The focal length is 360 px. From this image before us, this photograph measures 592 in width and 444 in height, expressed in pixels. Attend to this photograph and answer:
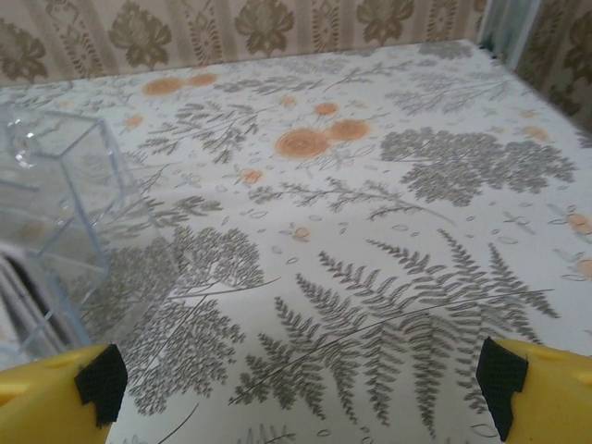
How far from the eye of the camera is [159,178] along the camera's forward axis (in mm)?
262

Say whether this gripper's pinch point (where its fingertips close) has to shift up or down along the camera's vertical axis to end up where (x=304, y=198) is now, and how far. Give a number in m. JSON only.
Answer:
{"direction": "up", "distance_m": 0.051}

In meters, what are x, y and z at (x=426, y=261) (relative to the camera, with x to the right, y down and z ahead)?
(0.071, 0.022, 0.199)

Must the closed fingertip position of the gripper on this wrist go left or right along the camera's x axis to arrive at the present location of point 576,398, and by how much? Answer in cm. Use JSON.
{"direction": "right", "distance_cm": 4.8}

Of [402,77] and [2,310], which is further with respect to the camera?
[402,77]

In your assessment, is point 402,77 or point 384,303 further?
point 402,77

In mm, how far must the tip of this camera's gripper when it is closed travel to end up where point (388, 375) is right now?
81

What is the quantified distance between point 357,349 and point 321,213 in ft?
0.296

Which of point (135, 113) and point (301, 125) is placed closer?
point (301, 125)

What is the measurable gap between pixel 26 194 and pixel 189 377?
19.7cm

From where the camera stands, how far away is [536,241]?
204 millimetres

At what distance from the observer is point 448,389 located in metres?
0.152

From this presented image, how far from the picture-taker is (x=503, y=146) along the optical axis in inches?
10.51

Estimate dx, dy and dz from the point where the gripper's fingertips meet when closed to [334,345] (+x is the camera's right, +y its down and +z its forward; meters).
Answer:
(0.015, 0.022, 0.075)

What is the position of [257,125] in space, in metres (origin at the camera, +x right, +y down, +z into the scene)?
(-0.035, -0.081, 0.305)

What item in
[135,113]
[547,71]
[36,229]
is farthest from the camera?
[547,71]

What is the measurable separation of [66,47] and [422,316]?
18.28 inches

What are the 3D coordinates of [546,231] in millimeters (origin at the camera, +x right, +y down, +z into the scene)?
(144, 6, 208)

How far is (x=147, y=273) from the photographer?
202 millimetres

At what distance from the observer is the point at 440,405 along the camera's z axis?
147mm

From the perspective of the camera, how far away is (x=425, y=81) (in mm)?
344

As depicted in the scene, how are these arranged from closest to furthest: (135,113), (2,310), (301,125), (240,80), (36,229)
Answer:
(2,310) → (36,229) → (301,125) → (135,113) → (240,80)

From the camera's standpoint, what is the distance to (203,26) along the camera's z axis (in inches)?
16.02

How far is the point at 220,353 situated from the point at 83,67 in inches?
16.24

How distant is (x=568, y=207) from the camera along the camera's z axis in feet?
0.725

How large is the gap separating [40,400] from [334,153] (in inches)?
9.24

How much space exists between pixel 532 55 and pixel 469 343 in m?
0.399
